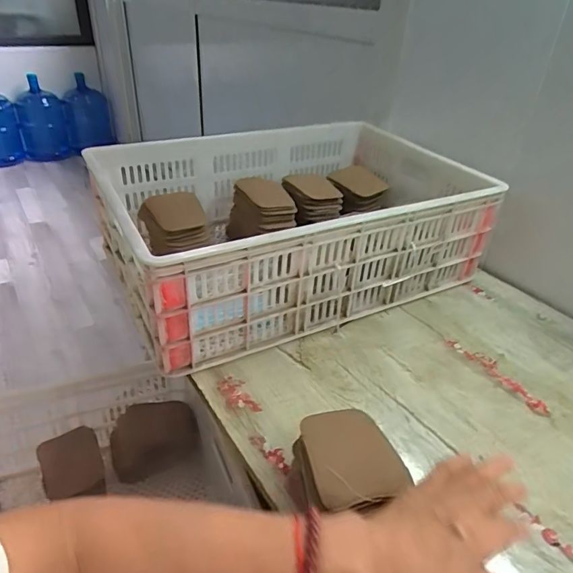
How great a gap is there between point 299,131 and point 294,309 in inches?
19.94

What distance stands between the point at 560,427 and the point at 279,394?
0.36m

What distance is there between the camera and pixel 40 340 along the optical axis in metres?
1.57

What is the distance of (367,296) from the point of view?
0.73 metres

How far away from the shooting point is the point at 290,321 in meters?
0.68

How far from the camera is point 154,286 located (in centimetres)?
51.2

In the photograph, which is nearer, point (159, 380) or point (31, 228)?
point (159, 380)

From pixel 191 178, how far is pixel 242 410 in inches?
20.76

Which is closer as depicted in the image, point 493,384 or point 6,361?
point 493,384

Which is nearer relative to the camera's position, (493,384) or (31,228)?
(493,384)

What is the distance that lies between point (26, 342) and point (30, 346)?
3.4 centimetres

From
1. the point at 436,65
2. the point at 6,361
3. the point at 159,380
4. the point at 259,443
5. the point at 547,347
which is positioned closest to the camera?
the point at 259,443

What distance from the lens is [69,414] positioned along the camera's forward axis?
815 mm

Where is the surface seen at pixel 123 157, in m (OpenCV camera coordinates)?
(-0.298, -0.236, 0.830)

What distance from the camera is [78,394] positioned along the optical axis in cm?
79.8

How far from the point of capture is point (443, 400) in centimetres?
60.5

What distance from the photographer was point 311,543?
0.30 m

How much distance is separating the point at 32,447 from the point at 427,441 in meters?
0.68

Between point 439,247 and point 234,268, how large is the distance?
37.6cm

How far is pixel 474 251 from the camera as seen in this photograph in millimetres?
826

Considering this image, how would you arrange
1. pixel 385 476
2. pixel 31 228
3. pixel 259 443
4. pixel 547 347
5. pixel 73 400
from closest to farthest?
pixel 385 476, pixel 259 443, pixel 547 347, pixel 73 400, pixel 31 228

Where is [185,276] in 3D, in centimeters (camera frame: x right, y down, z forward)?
(-11.7, -1.1, 52.7)

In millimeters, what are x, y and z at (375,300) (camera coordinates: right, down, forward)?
(148, 24, 749)
